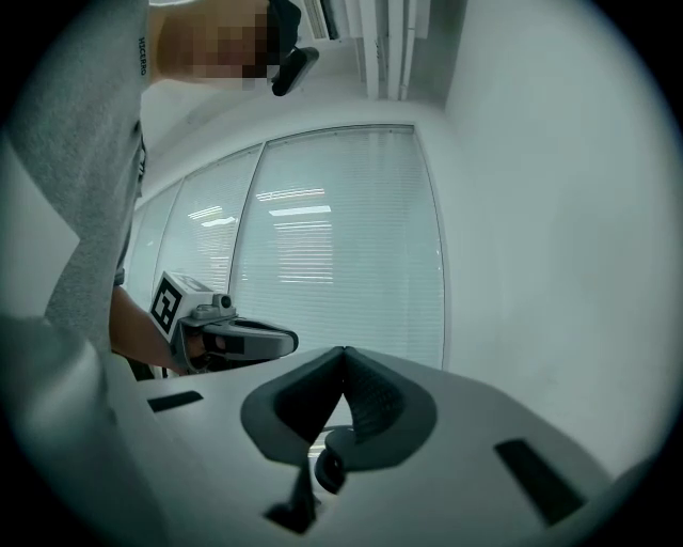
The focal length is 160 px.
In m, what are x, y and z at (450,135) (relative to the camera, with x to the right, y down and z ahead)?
(0.692, -0.875, 0.738)

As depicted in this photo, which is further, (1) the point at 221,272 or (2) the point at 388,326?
(1) the point at 221,272

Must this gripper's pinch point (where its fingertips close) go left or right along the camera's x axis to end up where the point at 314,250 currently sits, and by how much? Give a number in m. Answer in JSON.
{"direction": "left", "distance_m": 0.128}

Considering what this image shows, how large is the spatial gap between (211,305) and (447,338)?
76.4 centimetres

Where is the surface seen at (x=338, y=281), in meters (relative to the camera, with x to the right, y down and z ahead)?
(-0.018, 0.044, 0.706)

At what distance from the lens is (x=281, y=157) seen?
92.5 cm

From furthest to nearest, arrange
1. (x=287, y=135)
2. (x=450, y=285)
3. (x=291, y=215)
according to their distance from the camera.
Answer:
(x=287, y=135), (x=291, y=215), (x=450, y=285)

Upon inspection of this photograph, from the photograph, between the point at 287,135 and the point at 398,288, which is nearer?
the point at 398,288

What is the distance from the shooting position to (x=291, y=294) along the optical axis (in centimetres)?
72.9

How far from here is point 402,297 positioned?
0.65 m

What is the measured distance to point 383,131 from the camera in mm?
843

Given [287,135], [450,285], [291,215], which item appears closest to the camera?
[450,285]

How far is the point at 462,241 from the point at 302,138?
1.19m

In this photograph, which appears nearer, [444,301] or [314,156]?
[444,301]

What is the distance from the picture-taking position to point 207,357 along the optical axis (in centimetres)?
13.0

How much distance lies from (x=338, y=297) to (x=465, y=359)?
2.020 ft

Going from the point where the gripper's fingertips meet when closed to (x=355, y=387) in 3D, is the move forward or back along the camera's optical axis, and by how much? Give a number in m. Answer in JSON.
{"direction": "back", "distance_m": 0.021}

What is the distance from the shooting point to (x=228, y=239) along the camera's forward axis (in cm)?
85.0

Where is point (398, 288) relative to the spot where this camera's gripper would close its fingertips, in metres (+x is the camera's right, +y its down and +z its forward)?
(0.242, 0.021, 0.554)

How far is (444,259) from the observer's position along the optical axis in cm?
63.9

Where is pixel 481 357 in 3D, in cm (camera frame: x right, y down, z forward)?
(60.0, 37.1, 52.2)

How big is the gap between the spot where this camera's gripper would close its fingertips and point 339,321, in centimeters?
58.9

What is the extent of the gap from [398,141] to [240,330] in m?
1.17

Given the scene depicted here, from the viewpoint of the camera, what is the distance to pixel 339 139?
2.878 ft

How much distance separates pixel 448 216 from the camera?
25.93 inches

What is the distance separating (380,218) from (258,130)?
1.34 meters

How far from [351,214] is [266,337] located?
0.72 meters
